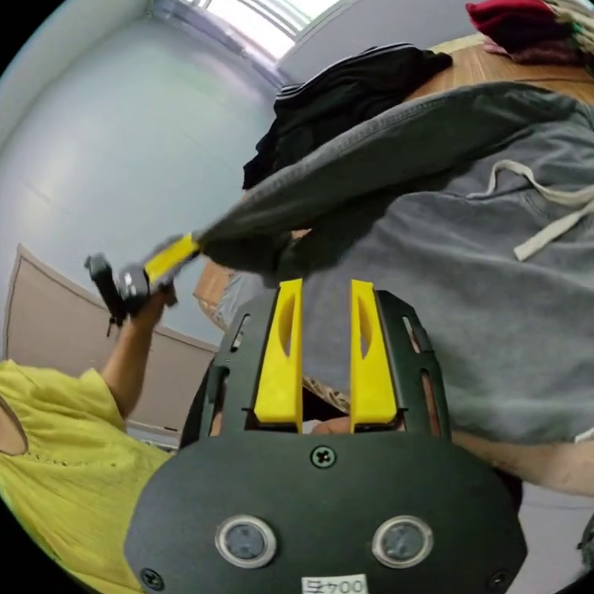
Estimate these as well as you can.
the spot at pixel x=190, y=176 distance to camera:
1.44 metres
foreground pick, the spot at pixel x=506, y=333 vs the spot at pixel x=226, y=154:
the spot at pixel x=506, y=333
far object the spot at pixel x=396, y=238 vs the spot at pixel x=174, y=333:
the spot at pixel x=174, y=333
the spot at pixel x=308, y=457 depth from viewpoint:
0.05 metres
